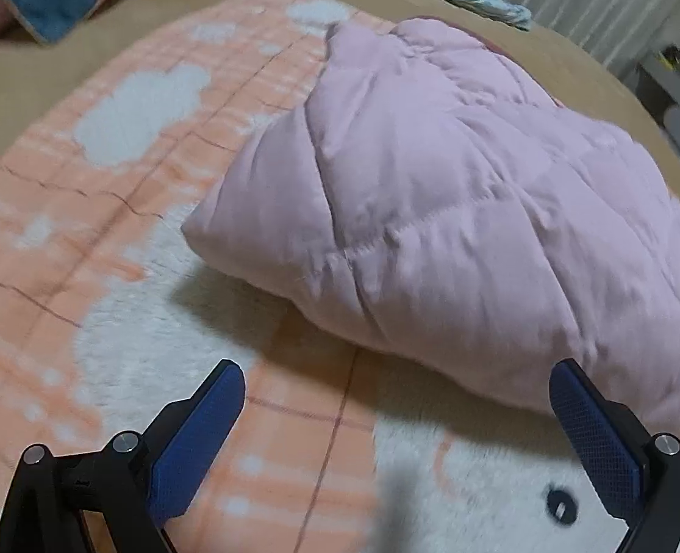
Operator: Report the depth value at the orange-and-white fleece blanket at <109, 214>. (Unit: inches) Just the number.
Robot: 7.4
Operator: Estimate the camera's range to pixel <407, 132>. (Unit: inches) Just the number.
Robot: 5.4
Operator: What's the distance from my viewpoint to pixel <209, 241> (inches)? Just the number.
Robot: 5.7
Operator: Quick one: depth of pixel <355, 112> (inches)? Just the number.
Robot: 5.4
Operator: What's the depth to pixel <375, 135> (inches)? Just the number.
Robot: 5.2
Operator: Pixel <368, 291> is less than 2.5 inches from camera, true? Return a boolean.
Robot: False
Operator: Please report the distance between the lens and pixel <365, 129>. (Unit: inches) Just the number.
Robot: 5.2
